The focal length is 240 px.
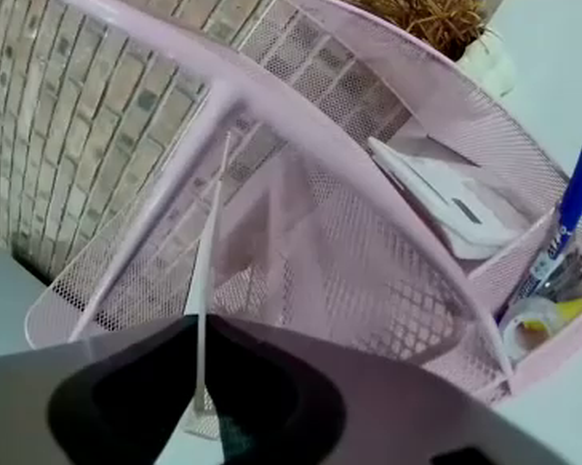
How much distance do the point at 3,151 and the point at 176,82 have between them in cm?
59.9

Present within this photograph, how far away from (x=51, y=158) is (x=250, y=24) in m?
0.561

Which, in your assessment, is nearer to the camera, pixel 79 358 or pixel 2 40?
pixel 79 358

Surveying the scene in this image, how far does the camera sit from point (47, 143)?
355mm

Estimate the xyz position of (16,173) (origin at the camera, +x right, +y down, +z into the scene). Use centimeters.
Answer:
(-76.3, -15.0, 38.1)

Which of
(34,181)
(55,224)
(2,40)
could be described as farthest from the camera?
(55,224)

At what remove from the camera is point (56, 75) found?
0.277 meters

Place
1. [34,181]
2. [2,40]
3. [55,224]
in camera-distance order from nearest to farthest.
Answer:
[2,40], [34,181], [55,224]

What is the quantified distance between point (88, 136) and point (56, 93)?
0.130 metres

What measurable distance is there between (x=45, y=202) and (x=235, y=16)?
2.287ft

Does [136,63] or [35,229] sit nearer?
[136,63]

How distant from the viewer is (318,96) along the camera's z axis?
0.386 m

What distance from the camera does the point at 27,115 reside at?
0.998ft

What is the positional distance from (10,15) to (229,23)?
54.1 cm

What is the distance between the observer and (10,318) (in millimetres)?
411

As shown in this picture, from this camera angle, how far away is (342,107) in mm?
400

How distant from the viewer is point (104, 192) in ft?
1.483

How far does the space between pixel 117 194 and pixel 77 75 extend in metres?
0.287

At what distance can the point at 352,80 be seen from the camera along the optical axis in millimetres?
374

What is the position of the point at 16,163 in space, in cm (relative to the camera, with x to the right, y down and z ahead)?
(-74.1, -17.4, 36.5)

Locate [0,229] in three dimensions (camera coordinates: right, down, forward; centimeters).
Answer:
(-107.1, 3.6, 48.8)

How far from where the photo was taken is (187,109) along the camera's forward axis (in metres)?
0.374

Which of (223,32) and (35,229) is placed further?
(35,229)
